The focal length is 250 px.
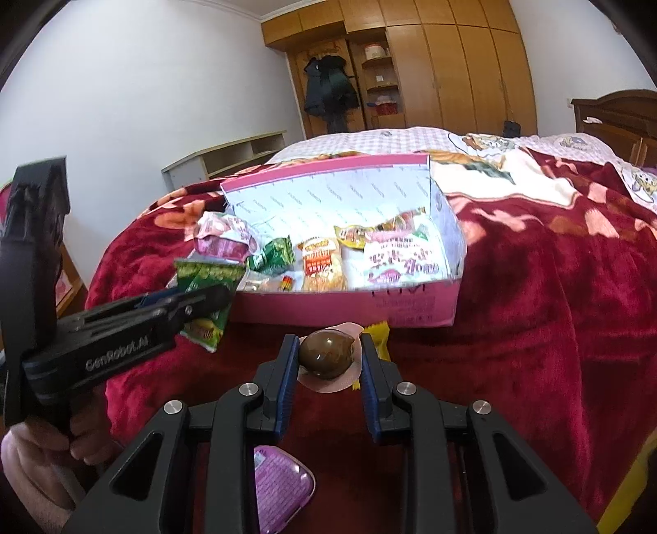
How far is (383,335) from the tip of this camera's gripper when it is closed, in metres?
0.07

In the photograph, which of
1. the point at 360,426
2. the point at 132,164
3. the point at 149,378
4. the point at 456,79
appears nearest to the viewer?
the point at 360,426

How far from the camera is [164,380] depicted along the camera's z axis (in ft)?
0.63

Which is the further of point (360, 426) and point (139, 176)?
point (139, 176)

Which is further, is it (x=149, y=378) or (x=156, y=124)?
(x=156, y=124)

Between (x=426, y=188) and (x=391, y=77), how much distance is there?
3183 millimetres

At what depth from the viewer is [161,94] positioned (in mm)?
1132

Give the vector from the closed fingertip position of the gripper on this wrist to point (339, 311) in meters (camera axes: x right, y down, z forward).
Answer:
(0.006, -0.010, 0.059)

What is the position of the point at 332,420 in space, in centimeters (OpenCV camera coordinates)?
(0.2, 9.6, 14.9)

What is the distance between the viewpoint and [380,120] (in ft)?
8.46

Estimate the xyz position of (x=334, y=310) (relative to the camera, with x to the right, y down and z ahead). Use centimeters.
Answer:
(0.4, 2.6, 18.8)

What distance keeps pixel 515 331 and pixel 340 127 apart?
342.3 centimetres

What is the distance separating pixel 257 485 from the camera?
0.10 meters

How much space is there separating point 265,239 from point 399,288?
0.788 feet

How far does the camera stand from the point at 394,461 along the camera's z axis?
114mm

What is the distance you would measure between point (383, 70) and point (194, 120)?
233.4 centimetres

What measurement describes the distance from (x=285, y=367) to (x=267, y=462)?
0.268 ft

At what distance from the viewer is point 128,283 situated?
30.9 centimetres

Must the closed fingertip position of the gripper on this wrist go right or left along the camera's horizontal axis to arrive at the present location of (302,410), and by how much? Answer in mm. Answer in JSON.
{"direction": "left", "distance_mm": 20}

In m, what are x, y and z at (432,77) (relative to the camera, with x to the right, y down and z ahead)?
(1.082, -2.092, 1.880)

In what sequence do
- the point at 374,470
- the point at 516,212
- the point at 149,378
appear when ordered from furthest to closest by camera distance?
the point at 516,212 > the point at 149,378 > the point at 374,470

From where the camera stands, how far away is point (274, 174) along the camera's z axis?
0.962ft

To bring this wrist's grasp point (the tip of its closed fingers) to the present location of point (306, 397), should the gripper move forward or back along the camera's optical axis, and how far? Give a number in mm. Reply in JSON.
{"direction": "forward", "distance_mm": 40}

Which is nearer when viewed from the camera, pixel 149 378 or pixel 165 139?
pixel 149 378

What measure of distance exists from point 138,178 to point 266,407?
1.72 m

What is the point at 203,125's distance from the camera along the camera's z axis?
157.9cm

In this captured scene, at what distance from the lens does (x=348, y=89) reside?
8.211 ft
